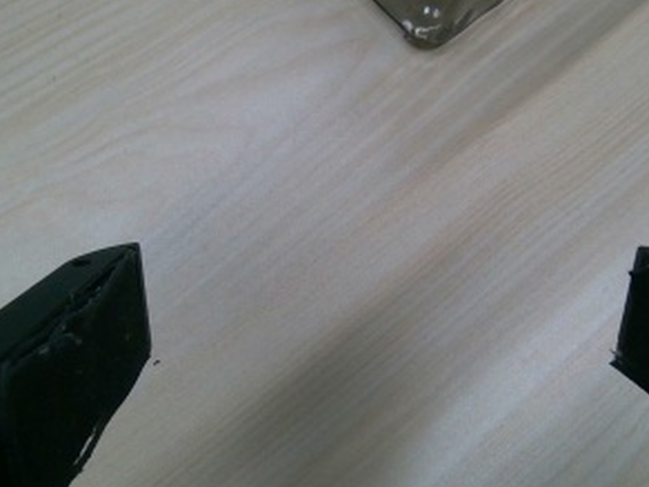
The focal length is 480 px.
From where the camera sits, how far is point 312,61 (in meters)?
0.181

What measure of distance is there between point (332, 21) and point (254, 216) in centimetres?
8.5

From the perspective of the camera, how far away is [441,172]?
17.1 centimetres

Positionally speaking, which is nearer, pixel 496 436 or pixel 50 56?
pixel 496 436

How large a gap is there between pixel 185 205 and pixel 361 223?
6.0 cm

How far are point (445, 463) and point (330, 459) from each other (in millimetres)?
35

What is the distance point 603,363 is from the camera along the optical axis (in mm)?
155

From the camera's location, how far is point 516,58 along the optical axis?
18.3 cm

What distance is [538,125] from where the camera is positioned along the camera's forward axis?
17.6 cm

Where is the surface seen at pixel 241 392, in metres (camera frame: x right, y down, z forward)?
(-0.026, 0.046, 0.151)

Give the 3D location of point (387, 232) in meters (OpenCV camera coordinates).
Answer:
(0.022, -0.004, 0.165)

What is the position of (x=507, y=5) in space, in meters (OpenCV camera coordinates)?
(0.074, -0.096, 0.190)

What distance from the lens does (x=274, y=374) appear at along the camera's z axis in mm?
153

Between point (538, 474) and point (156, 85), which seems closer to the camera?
point (538, 474)

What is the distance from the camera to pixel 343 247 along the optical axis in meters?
0.163

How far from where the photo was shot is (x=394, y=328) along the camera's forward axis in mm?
157

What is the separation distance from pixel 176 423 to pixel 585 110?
18.1 cm

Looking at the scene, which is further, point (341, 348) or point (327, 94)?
point (327, 94)

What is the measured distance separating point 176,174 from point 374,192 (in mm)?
69

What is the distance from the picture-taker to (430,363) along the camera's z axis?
154mm

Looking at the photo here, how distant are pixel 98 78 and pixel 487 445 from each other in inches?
7.24
